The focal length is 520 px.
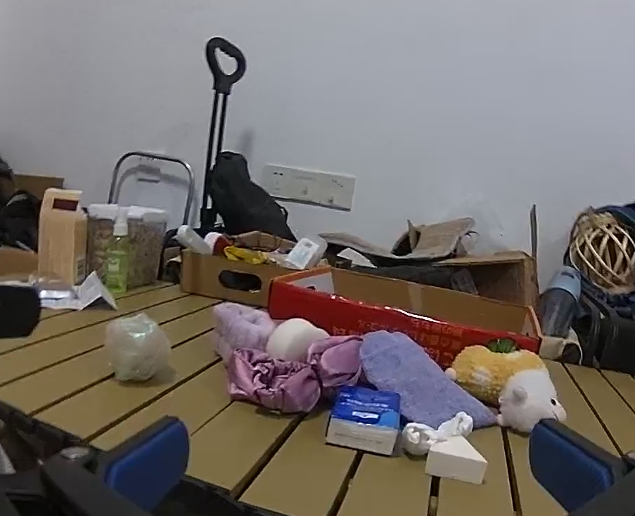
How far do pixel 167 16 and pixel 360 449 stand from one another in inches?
59.72

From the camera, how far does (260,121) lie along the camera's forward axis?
1429 millimetres

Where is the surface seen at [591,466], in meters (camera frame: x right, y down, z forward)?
(0.057, 0.043, 0.093)

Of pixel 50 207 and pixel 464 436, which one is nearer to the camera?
pixel 464 436

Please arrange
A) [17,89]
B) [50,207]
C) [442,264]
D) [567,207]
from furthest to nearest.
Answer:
[17,89], [567,207], [442,264], [50,207]

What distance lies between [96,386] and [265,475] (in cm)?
18.5

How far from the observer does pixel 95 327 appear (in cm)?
58.0

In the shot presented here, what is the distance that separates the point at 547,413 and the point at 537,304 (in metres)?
0.52

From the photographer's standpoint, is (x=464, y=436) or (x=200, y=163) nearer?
(x=464, y=436)

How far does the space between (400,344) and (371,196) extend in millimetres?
893

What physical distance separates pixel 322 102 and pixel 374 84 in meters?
0.15

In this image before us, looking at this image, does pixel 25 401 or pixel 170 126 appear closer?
pixel 25 401

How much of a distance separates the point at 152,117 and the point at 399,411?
1370mm

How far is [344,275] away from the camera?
2.732 ft

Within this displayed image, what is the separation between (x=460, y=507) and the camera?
0.998ft

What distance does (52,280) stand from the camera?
73.1 centimetres

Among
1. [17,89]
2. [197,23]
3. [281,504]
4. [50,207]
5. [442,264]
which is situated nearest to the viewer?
[281,504]

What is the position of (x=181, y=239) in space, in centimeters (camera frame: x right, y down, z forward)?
(-20.3, -2.9, 76.2)

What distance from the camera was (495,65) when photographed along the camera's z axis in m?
1.25

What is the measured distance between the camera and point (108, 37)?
1.54m

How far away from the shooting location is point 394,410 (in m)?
0.40

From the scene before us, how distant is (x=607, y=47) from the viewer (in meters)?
1.16

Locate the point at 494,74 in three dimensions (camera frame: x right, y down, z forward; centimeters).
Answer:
(44.9, -48.5, 125.3)
